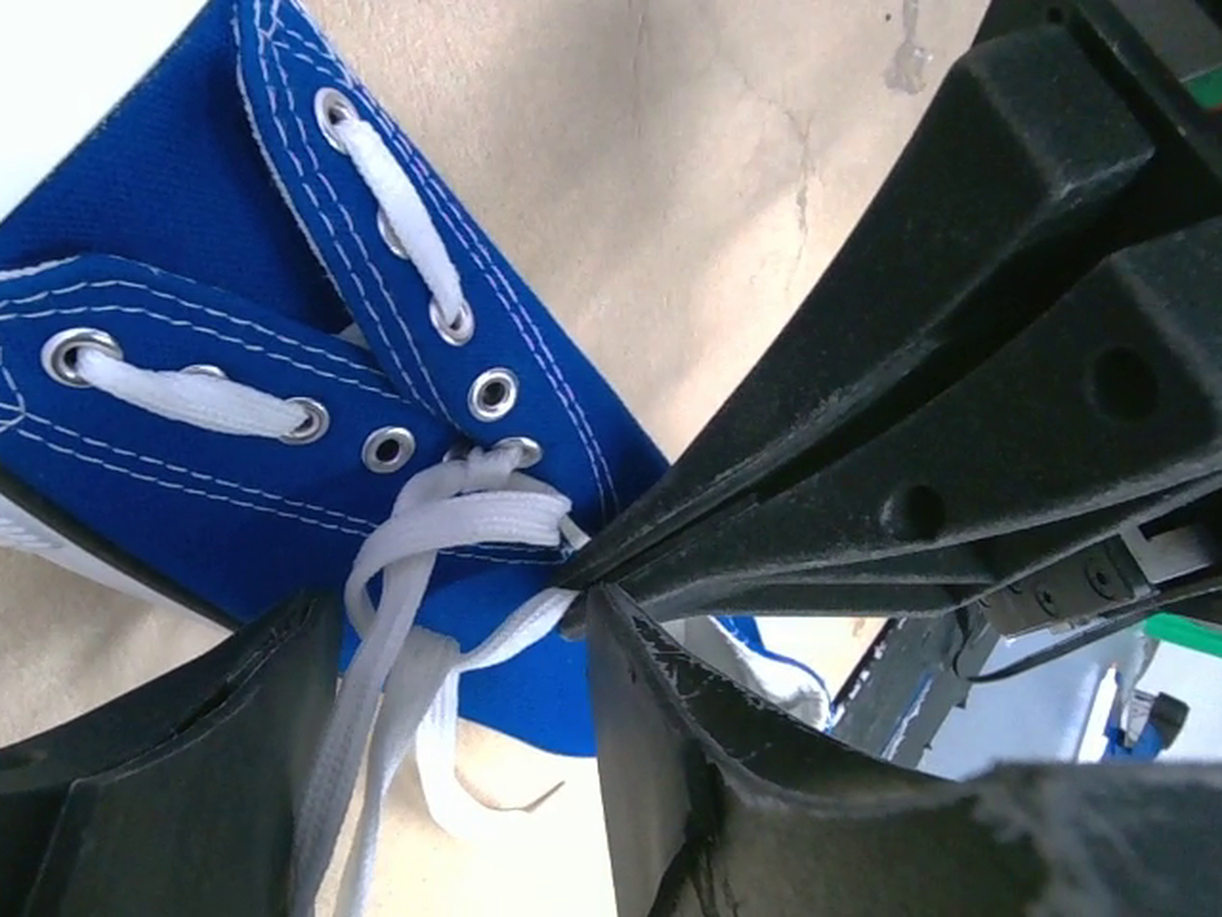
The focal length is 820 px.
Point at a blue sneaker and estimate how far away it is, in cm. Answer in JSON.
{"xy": [149, 314], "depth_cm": 11.0}
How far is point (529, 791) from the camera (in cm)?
25.1
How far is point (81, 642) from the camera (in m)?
0.152
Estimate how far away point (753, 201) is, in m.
0.259
